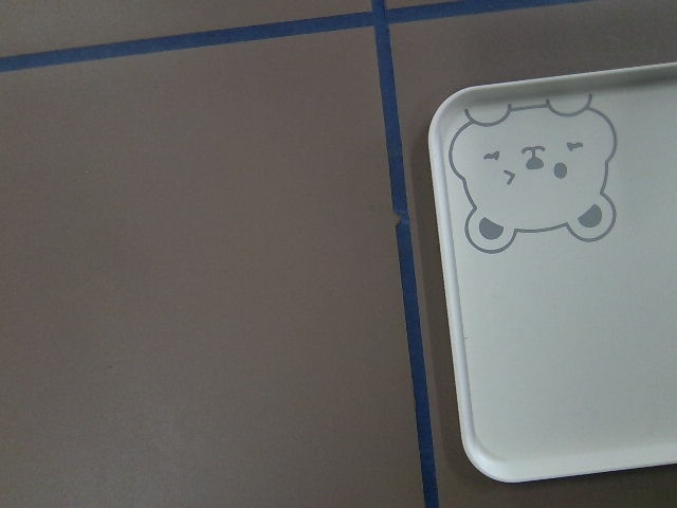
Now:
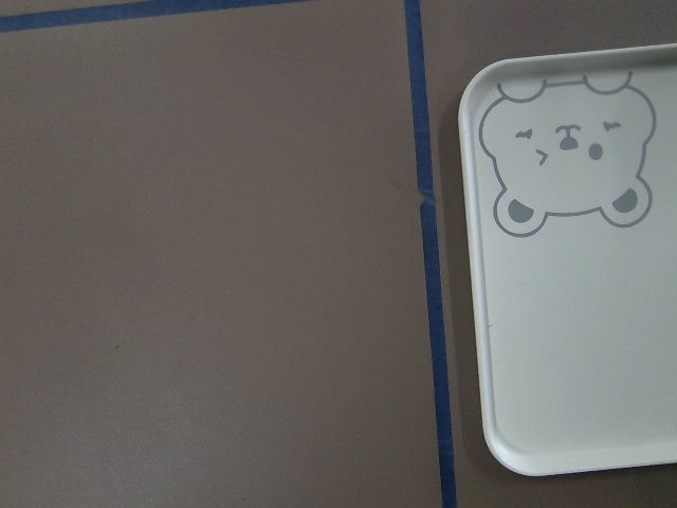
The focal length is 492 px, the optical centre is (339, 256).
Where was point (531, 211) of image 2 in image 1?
[501, 228]
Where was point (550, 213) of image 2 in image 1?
[519, 229]
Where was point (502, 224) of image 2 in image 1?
[474, 241]
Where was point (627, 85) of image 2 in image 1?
[588, 107]
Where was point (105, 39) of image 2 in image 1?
[95, 76]
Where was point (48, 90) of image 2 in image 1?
[42, 125]
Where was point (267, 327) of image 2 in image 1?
[253, 344]
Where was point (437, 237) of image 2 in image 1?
[412, 255]
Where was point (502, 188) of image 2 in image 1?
[473, 207]
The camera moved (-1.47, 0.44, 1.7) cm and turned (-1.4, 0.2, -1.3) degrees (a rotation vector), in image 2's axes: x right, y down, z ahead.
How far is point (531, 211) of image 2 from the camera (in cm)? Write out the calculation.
In image 1: (501, 228)
Lens distortion: small
Without the rotation = (501, 228) rotated by (1.4, -0.2, 1.3) degrees = (500, 220)
Shift in x = 500 - 531 = -31 px
Pixels from centre = 500 - 339 = 161 px
Depth = (focal length · move right - pixels from centre · move ahead) / shift = (492 · (-1.47) - 161 · 1.7) / (-31) = (-723.24 - 273.7) / (-31) = -996.94 / (-31) = 32.2 cm
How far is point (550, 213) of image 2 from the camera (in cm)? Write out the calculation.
In image 1: (519, 229)
Lens distortion: small
Without the rotation = (519, 229) rotated by (1.4, -0.2, 1.3) degrees = (518, 221)
Shift in x = 518 - 550 = -32 px
Pixels from centre = 518 - 339 = 179 px
Depth = (focal length · move right - pixels from centre · move ahead) / shift = (492 · (-1.47) - 179 · 1.7) / (-32) = (-723.24 - 304.3) / (-32) = -1027.54 / (-32) = 32.1 cm
